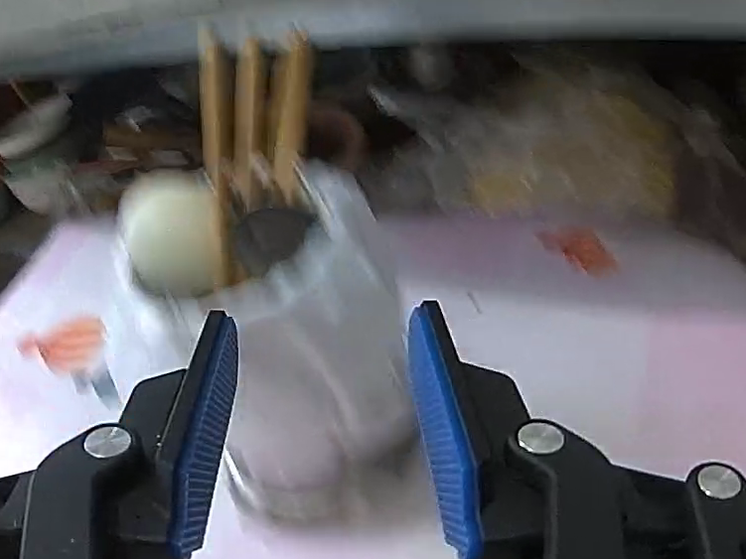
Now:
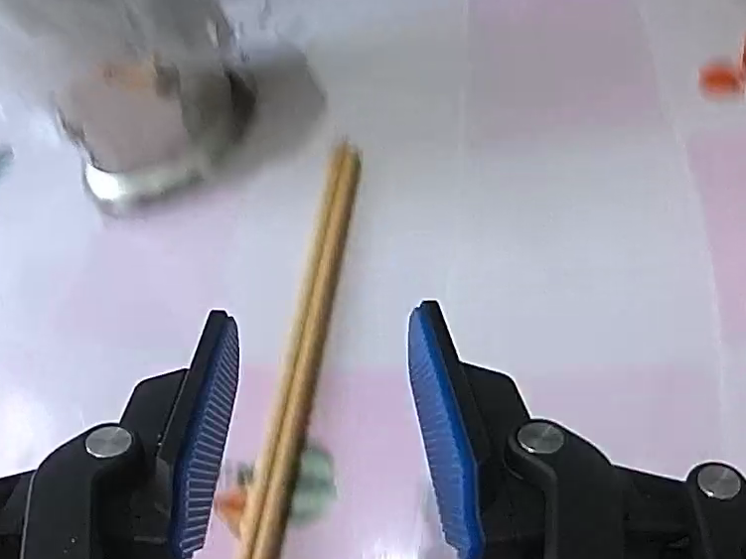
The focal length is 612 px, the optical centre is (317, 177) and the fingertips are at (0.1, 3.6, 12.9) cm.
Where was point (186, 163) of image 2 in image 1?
[338, 501]
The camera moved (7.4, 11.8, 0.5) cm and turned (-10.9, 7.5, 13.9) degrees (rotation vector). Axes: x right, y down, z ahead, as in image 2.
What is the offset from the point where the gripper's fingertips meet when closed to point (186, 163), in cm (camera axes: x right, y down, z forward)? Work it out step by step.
Match in image 1: (338, 501)
Lens distortion: too large to triangulate
Depth by eye ≈ 31.4 cm
Right of the camera ≈ -6.9 cm
Down from the camera ≈ -0.7 cm
From the fingertips = (right, down, depth) - fingertips = (-6.9, -0.7, 31.4) - (0.1, 3.6, 12.9) = (-7.0, -4.3, 18.5) cm
Would closing now pinch that exact spot? no
